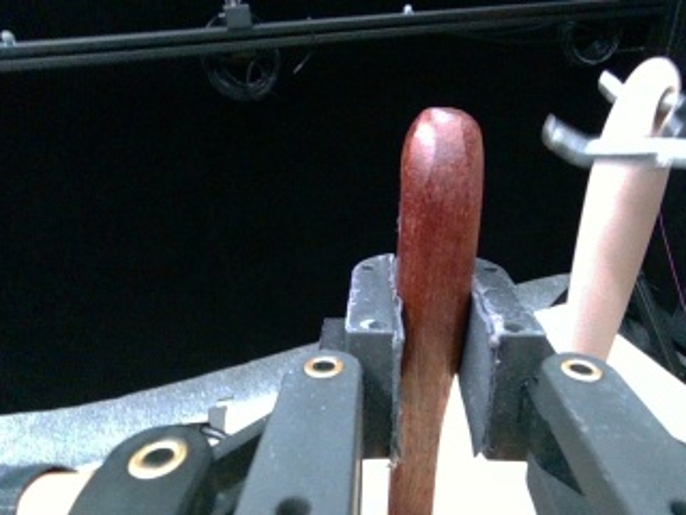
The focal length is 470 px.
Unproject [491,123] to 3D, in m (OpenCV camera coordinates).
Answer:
(0.372, -0.333, 1.133)

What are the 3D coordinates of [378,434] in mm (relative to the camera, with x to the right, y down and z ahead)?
(6, 30, 79)

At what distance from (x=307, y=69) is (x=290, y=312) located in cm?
59.8

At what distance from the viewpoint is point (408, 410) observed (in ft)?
0.307

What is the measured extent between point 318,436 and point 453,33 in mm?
1084

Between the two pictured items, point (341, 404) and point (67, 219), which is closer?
point (341, 404)

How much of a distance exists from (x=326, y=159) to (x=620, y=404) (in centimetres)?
103.9

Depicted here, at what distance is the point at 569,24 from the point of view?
1035 millimetres

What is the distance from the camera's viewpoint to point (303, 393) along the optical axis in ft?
0.213

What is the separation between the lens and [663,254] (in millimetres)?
1311

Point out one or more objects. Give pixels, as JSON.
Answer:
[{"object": "pale wooden utensil", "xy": [618, 239]}, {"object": "stand hook", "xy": [614, 144]}]

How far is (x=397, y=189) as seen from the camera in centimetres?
114.7

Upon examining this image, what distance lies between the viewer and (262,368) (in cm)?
124.9

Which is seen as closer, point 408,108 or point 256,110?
point 256,110

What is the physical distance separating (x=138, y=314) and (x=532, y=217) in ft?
3.511

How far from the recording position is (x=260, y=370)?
1240 mm

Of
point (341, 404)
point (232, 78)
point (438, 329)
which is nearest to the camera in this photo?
point (341, 404)

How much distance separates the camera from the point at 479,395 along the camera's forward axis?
0.261ft
